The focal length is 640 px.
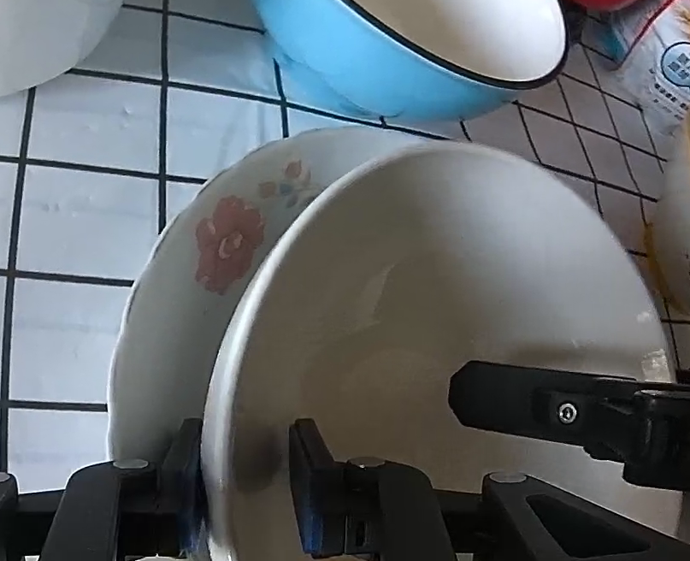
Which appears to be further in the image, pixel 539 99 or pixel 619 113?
pixel 619 113

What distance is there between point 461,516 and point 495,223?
0.336 ft

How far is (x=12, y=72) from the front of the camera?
0.17 metres

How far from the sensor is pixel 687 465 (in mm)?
118

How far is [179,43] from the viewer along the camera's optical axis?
0.757 feet

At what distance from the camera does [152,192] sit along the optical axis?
204 mm

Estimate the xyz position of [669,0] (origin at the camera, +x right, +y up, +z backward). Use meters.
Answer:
(0.204, 0.166, -0.329)

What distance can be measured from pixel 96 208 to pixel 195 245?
0.06 m

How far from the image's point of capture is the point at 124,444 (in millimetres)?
132

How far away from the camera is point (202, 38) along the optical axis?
23.7 centimetres

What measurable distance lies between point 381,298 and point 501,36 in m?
0.15

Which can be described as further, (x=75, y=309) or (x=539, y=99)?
(x=539, y=99)

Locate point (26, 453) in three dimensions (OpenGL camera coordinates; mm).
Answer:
(-86, -48, -156)

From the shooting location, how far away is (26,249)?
0.17 m

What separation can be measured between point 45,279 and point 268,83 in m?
0.12

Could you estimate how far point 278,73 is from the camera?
9.82 inches

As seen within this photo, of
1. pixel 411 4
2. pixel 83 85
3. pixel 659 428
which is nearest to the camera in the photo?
pixel 659 428

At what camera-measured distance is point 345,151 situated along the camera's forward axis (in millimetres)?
181

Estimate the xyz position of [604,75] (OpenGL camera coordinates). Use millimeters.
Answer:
(183, 138, -403)

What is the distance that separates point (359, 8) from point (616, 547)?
159mm

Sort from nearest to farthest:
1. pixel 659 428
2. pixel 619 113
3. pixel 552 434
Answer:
1. pixel 659 428
2. pixel 552 434
3. pixel 619 113

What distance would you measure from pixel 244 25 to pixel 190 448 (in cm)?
19.7

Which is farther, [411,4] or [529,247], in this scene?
[411,4]
